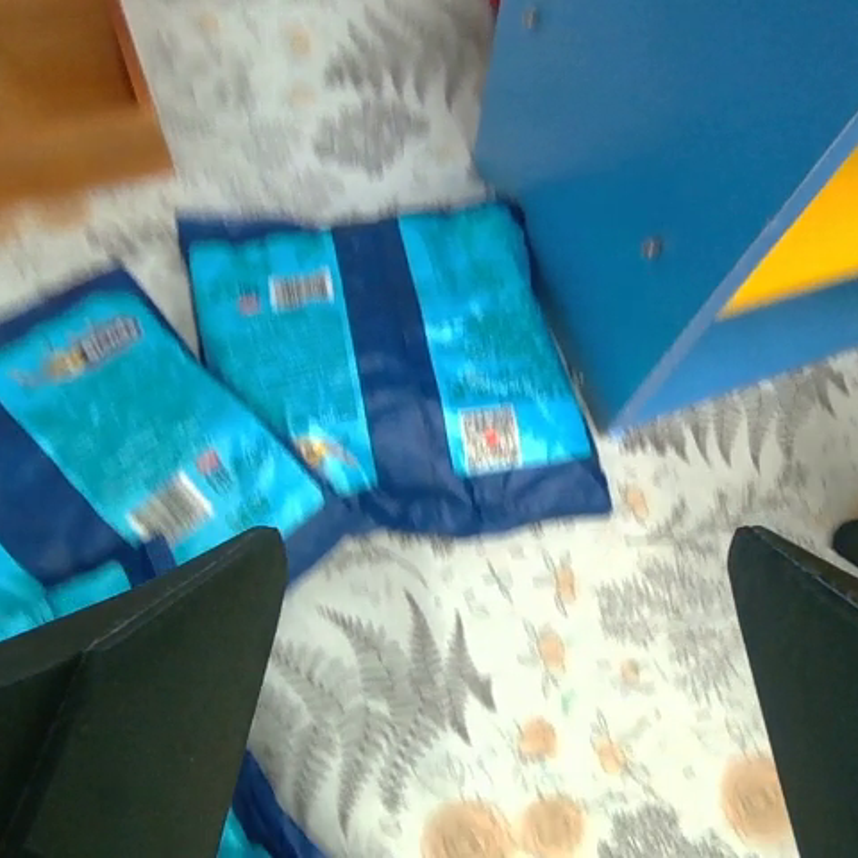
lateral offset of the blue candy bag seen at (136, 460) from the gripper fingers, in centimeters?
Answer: To be in line with the blue candy bag seen at (136, 460), the fingertips should slide 16.7 cm left.
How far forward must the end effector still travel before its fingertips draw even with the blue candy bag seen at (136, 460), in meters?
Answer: For the fingertips to be even with the blue candy bag seen at (136, 460), the arm must advance 0.127 m.
